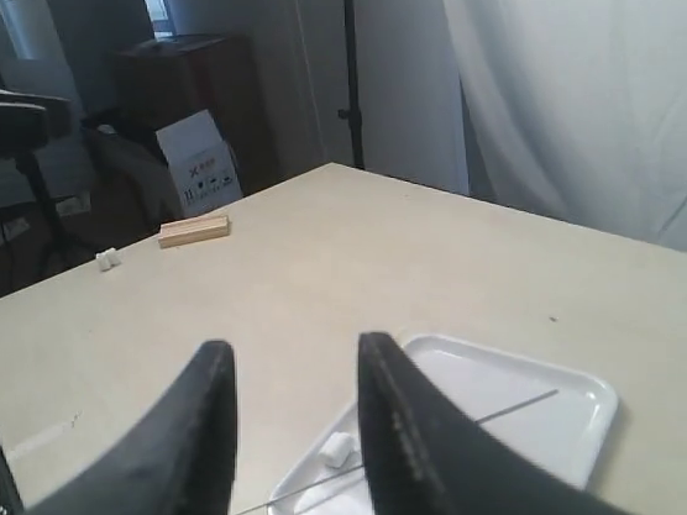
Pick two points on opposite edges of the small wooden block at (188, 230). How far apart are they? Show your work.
True span ≈ 11.0 cm
Edges: (159, 237), (228, 223)
Span in the image = √((228 - 159)² + (237 - 223)²) = 70 px
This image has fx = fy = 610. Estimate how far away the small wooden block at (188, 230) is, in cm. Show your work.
Distance = focal length · true span / span in the image = 610 · 11.0 / 70 = 95.9 cm
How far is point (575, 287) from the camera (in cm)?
65.8
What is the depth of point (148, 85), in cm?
211.6
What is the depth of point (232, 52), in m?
2.013
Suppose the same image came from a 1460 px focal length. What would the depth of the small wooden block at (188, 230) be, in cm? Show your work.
Distance = focal length · true span / span in the image = 1460 · 11.0 / 70 = 229.4 cm
